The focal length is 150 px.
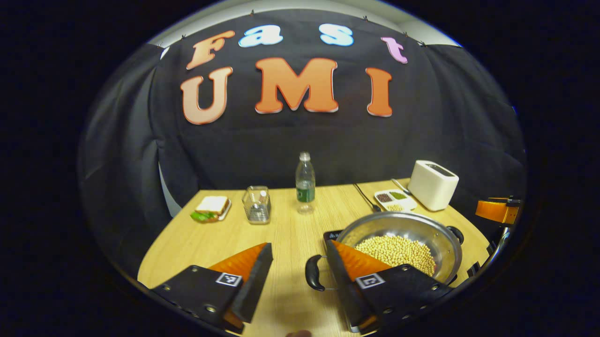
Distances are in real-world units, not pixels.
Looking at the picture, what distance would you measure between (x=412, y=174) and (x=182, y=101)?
3.897 feet

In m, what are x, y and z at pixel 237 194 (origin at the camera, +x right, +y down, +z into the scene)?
(-0.281, 0.115, 0.649)

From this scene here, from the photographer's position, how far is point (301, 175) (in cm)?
46.0

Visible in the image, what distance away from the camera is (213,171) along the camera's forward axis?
747 millimetres

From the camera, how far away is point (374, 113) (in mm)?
589

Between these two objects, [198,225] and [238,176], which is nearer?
[198,225]

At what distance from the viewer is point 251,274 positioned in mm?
80

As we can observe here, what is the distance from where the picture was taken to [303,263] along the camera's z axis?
30.4cm

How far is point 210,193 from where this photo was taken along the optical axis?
65.2 centimetres

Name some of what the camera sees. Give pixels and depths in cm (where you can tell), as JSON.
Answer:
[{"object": "water bottle", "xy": [305, 184]}, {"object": "wire basket", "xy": [256, 205]}, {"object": "plate", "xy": [224, 213], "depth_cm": 48.8}, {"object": "black induction cooktop", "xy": [331, 234], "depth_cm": 33.4}, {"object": "white toaster", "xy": [433, 185]}, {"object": "steel pot", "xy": [436, 234]}]

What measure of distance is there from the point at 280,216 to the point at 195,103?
2.388 feet

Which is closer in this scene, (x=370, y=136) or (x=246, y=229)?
(x=246, y=229)

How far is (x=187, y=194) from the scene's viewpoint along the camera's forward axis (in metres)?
0.750

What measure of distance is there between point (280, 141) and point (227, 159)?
29.7cm

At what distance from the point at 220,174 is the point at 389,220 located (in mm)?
812

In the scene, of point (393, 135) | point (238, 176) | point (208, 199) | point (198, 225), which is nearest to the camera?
point (198, 225)

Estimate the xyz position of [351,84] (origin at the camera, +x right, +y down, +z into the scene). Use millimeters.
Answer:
(240, -449, 541)

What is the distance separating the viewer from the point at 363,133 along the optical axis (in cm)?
65.3
